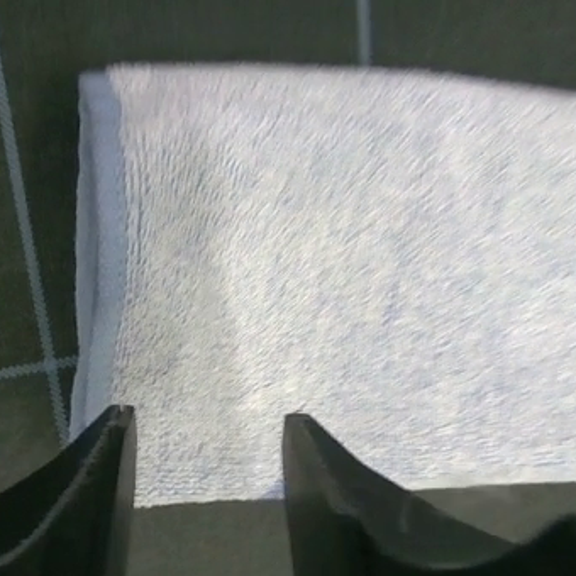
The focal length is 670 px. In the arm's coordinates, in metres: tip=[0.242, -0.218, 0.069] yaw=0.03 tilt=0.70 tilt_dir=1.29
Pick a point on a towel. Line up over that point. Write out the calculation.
Towel: at (498, 278)
Spot straight below the gripper: (175, 386)
Error right in the image: about 0.105 m
Error up in the image: about 0.027 m
Image right, in the arm's axes = (cos(yaw), sin(yaw)) = (cos(0.03), sin(0.03)) = (1.000, 0.030)
Image up, in the arm's axes = (-sin(yaw), cos(yaw)) = (-0.030, 1.000)
Move = error right * image right + error up * image up = 0.105 * (1.000, 0.030) + 0.027 * (-0.030, 1.000) = (0.104, 0.030) m
Goal = tip + move = (0.242, -0.218) + (0.104, 0.030) = (0.346, -0.188) m
Distance to move = sqrt(0.104^2 + 0.030^2) = 0.108 m
Lined up to begin with (within 0.02 m)? 0.108 >= 0.02, so no
